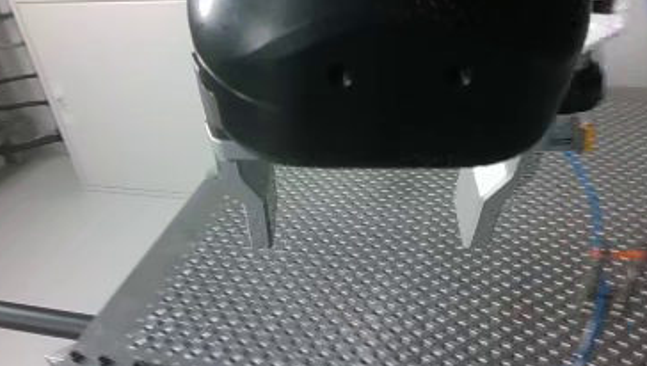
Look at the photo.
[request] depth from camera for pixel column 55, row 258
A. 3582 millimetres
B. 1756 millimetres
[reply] B. 1756 millimetres
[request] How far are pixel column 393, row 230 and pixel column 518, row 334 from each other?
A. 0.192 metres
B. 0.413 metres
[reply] A. 0.192 metres
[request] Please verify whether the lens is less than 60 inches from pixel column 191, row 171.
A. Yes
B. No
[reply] B. No
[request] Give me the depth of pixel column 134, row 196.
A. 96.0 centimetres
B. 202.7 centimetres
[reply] B. 202.7 centimetres
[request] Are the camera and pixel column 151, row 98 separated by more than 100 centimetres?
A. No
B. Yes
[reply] B. Yes
